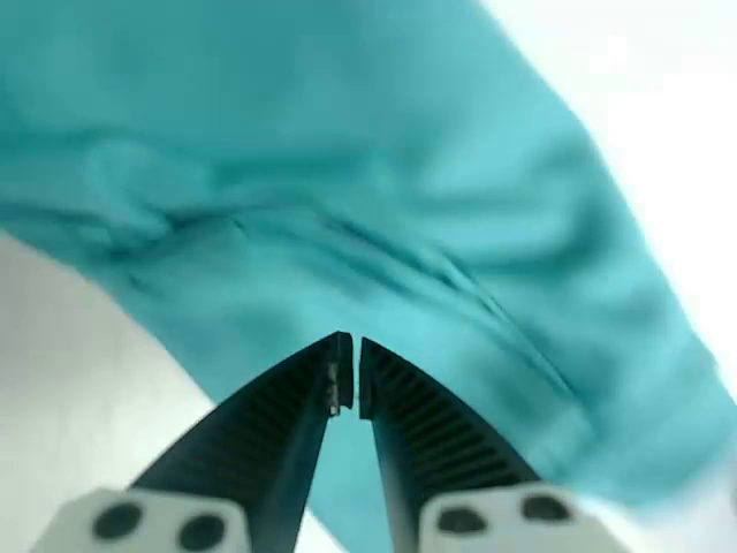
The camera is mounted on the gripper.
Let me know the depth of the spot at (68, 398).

0.173 metres

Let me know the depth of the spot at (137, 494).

0.076 metres

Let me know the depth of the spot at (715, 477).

0.184 metres

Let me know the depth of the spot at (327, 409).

0.117 metres

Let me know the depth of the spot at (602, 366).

0.169 metres

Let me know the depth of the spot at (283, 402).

0.104 metres

